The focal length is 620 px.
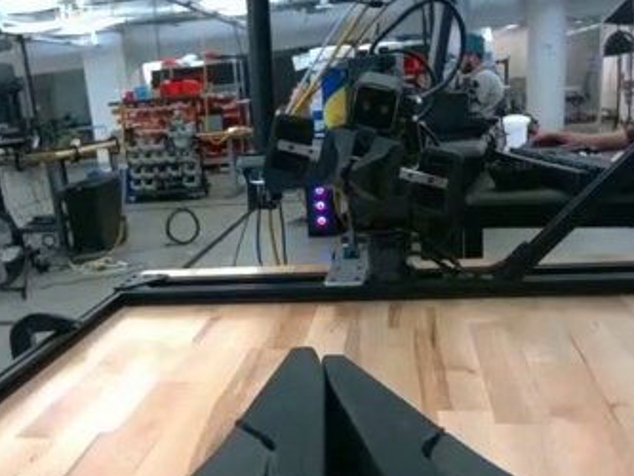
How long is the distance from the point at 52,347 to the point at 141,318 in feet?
0.355

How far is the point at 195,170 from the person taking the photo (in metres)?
5.156

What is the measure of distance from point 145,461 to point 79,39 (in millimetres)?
5319

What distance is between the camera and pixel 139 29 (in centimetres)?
513.8

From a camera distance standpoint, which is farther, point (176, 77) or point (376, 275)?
point (176, 77)

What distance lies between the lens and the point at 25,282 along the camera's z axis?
157.78 inches

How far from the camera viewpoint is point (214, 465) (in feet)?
0.214

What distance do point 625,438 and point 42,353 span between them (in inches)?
21.10

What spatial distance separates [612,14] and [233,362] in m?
4.569

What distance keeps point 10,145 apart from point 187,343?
13.014 ft

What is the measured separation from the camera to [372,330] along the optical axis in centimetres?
59.6

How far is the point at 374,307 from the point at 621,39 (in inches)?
167.20

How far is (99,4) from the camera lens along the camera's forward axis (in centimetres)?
500.7

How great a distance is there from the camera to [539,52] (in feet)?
14.440

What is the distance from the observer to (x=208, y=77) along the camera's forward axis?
16.767ft

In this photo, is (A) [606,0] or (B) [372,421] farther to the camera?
(A) [606,0]

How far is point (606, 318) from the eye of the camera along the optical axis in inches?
21.94

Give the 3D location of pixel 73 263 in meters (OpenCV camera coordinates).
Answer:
(-1.732, 0.181, 4.257)

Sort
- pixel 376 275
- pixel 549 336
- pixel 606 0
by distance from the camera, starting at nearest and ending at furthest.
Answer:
pixel 549 336
pixel 376 275
pixel 606 0

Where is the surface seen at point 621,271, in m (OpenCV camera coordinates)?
(0.315, 0.035, 0.661)

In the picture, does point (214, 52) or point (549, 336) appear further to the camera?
point (214, 52)

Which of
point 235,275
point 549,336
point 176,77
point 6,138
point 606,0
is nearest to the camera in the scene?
point 549,336

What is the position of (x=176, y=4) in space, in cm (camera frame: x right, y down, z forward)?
(-115.9, -190.3, 506.4)
